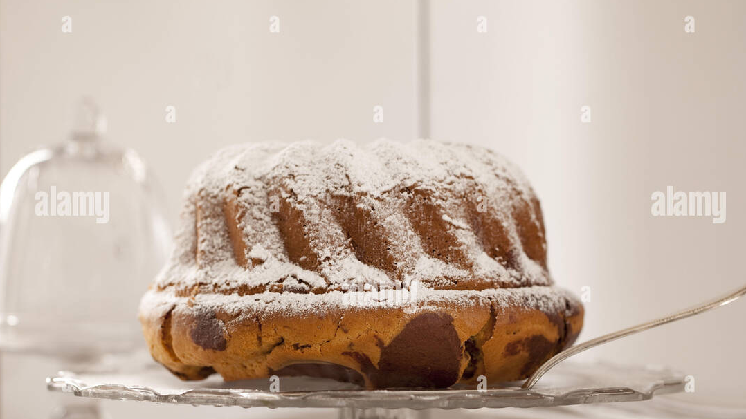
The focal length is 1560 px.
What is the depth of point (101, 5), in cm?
111.3
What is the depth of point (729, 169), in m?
1.100
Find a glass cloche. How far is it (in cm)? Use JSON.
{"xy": [74, 291], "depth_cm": 100.2}
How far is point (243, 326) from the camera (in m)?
0.772
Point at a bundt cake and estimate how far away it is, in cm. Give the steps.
Pixel: (357, 269)
Opposite edges: (166, 265), (580, 305)
Size in pixels = sqrt((580 - 166)^2 + (305 - 265)^2) = 416 px
Real size: about 21.1 cm
Depth = focal length * real size / size in pixels = 1560 * 21.1 / 416 = 79.1 cm
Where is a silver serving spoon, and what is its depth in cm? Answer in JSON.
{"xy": [639, 329], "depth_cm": 77.8}
